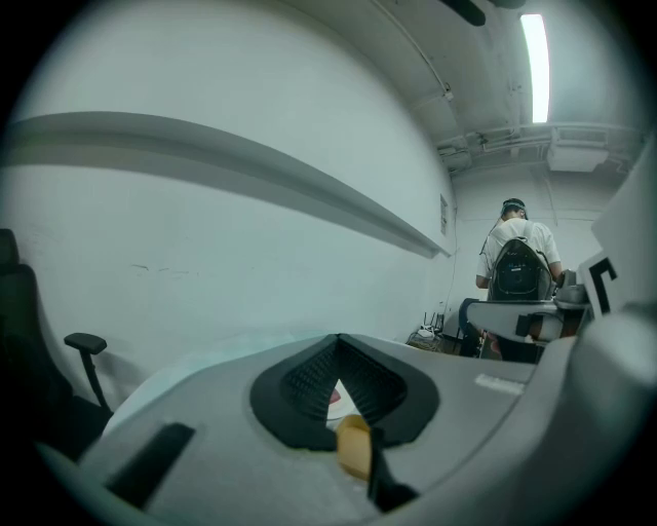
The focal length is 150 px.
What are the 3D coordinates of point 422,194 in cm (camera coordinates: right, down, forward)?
(98.1, -71.9, 144.3)

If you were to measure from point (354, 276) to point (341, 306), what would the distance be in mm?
227

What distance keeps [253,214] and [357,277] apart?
2.566ft

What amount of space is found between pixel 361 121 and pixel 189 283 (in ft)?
4.465

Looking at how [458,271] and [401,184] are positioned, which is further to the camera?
[458,271]

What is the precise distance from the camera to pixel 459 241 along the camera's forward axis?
2.353 meters

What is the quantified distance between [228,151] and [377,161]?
908 millimetres

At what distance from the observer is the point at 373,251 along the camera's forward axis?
3.933 feet

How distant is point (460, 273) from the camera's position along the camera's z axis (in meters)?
2.281

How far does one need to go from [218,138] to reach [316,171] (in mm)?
461

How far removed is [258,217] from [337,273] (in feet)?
1.858

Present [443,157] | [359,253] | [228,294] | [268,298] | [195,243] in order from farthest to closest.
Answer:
[443,157] > [359,253] > [268,298] > [228,294] > [195,243]

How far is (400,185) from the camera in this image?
45.31 inches

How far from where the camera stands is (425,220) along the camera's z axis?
4.951ft

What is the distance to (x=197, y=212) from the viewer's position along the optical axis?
51.7 cm

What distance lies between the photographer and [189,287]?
0.507 m

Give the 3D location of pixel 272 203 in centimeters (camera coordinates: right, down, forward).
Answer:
(-28.7, -28.7, 71.5)

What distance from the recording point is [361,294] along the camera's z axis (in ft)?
3.708

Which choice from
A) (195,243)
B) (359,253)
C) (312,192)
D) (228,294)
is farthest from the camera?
(359,253)

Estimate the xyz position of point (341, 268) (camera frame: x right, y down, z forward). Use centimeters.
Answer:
(6.9, 4.5, 99.9)

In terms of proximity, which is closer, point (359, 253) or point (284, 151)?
point (284, 151)

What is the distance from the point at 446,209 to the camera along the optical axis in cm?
208.7
